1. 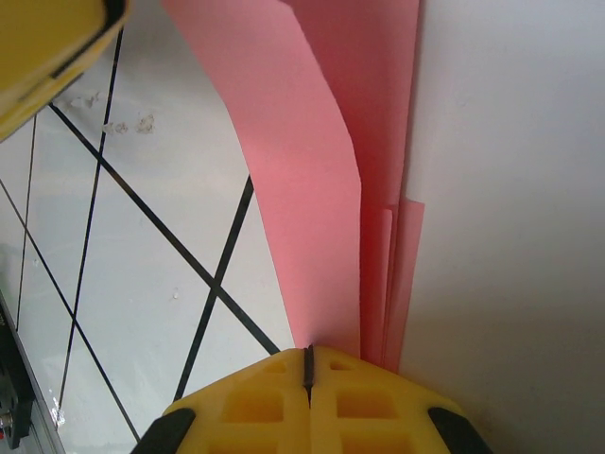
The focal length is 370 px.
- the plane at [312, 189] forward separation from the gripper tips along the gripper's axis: 1.8 centimeters
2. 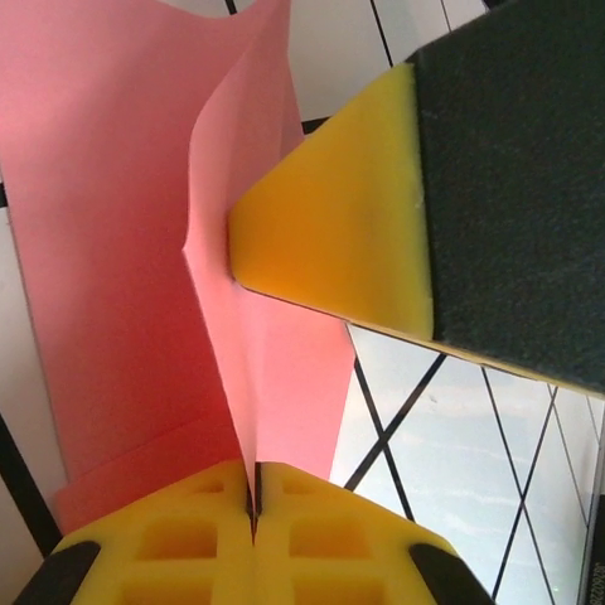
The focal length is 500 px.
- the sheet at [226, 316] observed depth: 8.6 centimeters
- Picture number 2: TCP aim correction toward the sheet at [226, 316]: 0.5 centimeters left / 3.2 centimeters up
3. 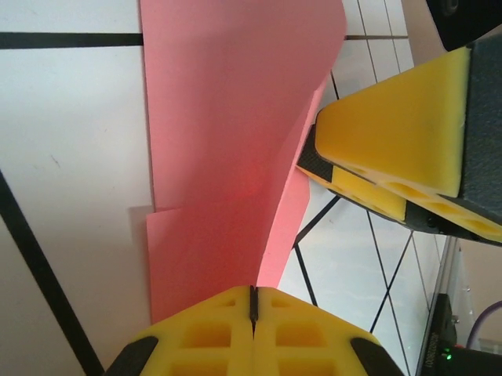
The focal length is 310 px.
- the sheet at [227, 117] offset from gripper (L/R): 1.0 centimeters left
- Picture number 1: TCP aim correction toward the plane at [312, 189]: 0.0 centimeters right / 4.1 centimeters up
